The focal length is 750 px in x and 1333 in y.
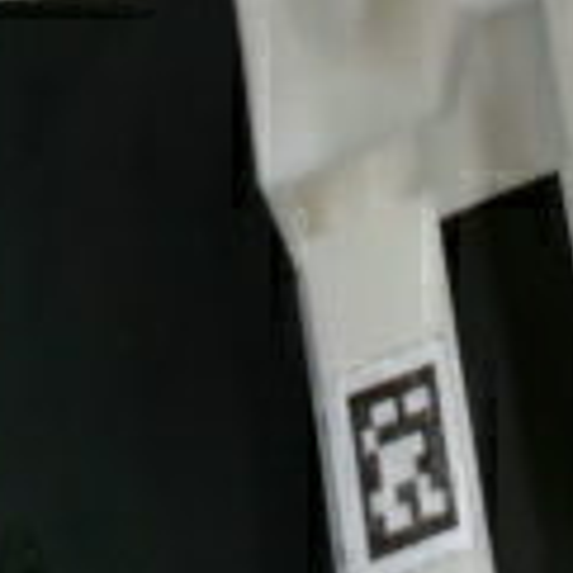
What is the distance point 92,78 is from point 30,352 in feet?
0.145

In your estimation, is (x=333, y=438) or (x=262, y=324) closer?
(x=333, y=438)

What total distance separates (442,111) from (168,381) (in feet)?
0.321

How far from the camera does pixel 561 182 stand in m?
0.187

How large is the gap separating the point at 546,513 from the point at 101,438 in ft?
0.370

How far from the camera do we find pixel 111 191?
20.2 centimetres

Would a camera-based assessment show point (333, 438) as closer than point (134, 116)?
Yes

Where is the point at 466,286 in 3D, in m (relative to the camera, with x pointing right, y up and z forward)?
(0.046, 0.000, 0.189)

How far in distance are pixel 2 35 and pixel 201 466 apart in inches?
3.43

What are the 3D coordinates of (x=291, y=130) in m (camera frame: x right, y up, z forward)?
(0.001, 0.015, 0.124)

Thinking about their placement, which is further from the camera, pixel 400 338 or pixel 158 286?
pixel 158 286

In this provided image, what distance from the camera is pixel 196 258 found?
0.649ft

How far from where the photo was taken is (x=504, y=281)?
188 mm

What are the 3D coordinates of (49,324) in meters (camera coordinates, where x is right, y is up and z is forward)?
(-0.062, -0.005, 0.201)

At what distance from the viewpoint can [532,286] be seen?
18.8 cm

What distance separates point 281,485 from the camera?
192 millimetres

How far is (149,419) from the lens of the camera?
0.197 m

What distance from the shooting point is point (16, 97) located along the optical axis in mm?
206

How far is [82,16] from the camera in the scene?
0.206 m

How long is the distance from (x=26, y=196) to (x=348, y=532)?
104 mm

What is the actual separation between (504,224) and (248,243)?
0.066 meters

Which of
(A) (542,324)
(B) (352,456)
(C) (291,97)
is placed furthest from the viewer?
(A) (542,324)

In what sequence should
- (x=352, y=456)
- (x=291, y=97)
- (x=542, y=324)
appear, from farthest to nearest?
(x=542, y=324) → (x=352, y=456) → (x=291, y=97)
